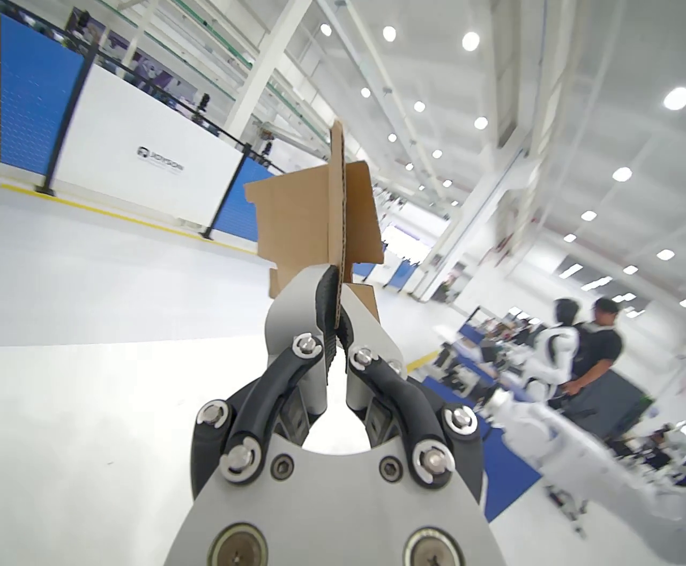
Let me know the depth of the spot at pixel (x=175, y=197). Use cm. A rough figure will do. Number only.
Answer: 251
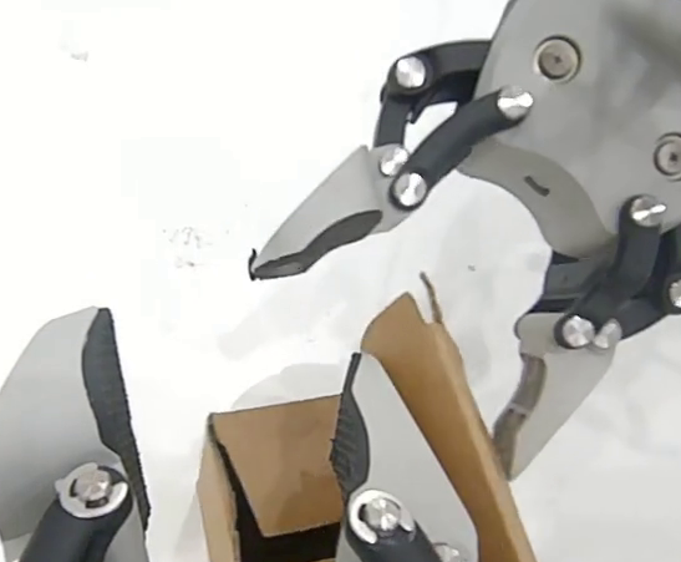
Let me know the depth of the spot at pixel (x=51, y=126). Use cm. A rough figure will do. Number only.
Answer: 30
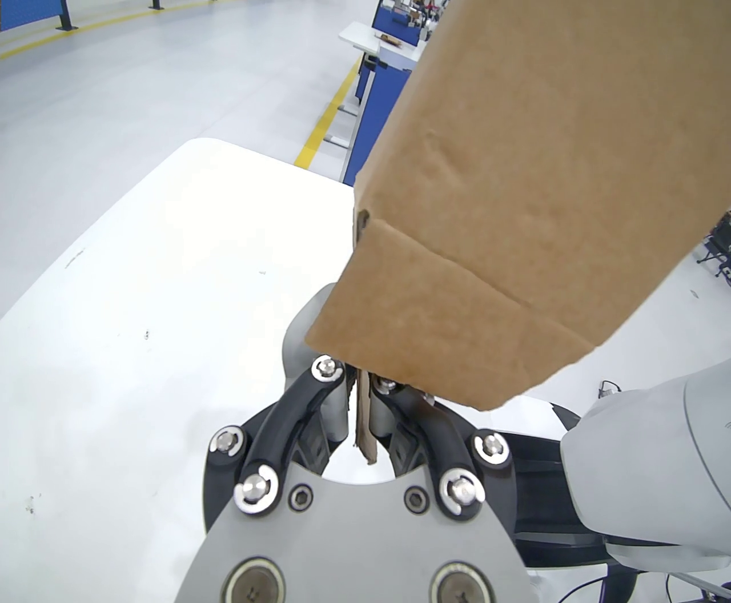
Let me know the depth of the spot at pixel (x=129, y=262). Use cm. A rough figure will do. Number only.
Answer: 34
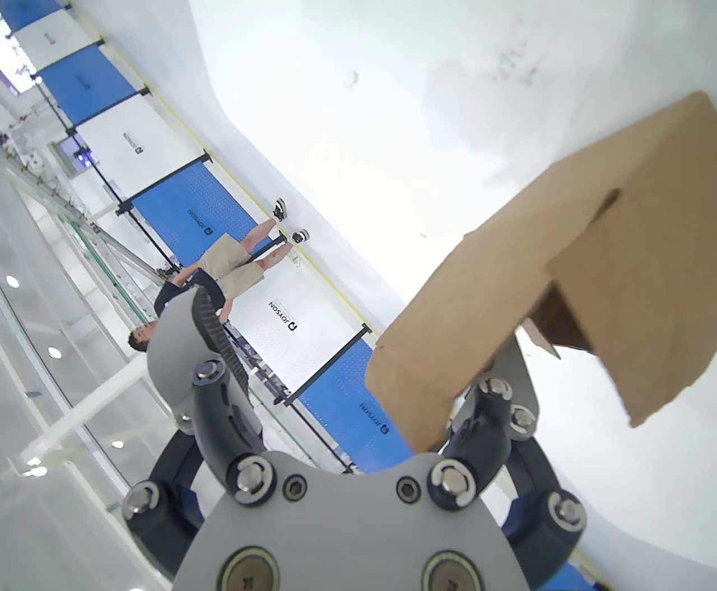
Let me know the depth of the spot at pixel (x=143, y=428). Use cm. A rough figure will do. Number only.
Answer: 364
